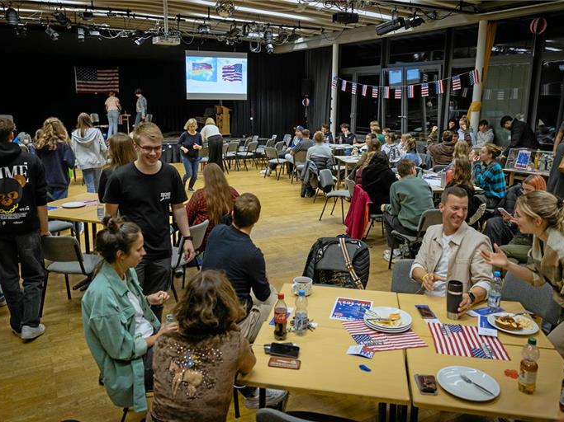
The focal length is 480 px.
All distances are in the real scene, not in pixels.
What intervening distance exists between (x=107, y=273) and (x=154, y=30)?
10559 mm

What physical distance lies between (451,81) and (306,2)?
17.0 ft

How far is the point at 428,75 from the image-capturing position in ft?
38.9

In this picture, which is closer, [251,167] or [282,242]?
[282,242]

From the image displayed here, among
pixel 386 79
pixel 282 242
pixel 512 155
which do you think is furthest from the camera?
pixel 386 79

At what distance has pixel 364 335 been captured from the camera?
237 cm

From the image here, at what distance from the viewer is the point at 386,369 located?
208cm

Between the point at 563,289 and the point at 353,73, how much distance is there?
40.6 ft

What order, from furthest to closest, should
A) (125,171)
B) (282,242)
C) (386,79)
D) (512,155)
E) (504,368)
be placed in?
(386,79), (512,155), (282,242), (125,171), (504,368)

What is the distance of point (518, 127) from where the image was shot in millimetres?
8996

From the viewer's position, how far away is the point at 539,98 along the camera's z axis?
943cm

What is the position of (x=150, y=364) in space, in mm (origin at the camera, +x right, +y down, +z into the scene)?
(-683, 801, 2516)

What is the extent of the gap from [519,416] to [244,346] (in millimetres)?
1061

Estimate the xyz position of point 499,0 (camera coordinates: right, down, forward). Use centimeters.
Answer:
(404, -393, 900)

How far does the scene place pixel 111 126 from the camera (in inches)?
552

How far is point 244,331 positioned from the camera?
2713mm

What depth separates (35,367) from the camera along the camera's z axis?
3.42 metres

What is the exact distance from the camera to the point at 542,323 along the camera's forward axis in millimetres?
2981

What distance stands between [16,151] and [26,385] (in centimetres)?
161

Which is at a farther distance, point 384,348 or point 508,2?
point 508,2

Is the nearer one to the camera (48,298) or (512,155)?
(48,298)

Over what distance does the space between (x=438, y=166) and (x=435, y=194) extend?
1.43 m

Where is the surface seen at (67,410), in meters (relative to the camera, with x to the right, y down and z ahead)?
(-1.31, 1.22, 2.94)
